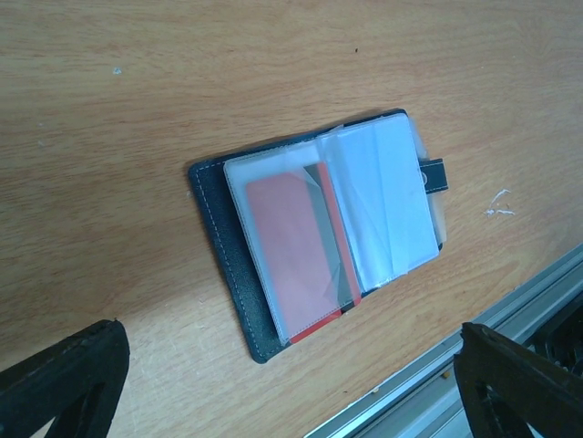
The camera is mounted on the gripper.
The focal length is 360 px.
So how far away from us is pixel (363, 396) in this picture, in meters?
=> 0.222 meters.
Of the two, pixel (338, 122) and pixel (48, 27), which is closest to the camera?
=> Pixel (48, 27).
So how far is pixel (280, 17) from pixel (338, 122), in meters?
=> 0.067 meters.
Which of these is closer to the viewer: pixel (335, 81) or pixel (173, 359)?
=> Pixel (173, 359).
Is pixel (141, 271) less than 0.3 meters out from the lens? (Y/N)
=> Y.
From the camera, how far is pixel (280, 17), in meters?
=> 0.198 meters.
